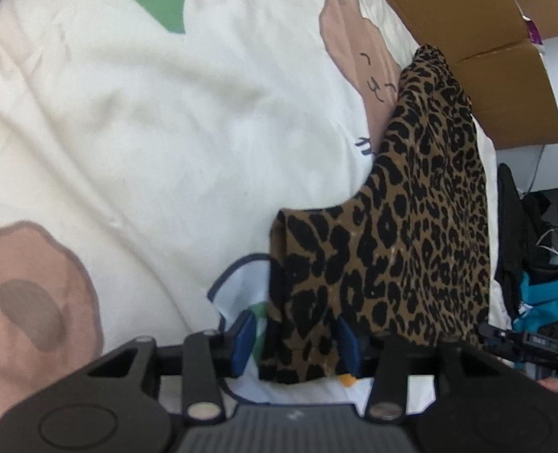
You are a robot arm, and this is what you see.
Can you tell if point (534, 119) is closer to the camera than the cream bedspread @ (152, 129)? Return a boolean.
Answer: false
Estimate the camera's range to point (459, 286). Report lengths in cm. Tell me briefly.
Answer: Relative to the camera, point (459, 286) sits at a depth of 31.7 centimetres.
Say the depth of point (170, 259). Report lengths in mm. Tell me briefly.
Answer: From where the picture was taken, point (170, 259) is about 131 millimetres away.
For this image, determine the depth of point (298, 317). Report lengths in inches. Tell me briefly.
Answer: Looking through the camera, point (298, 317) is about 6.3 inches away.
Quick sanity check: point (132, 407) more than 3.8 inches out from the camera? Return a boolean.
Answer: false
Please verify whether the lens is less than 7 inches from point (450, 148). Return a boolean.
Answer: false
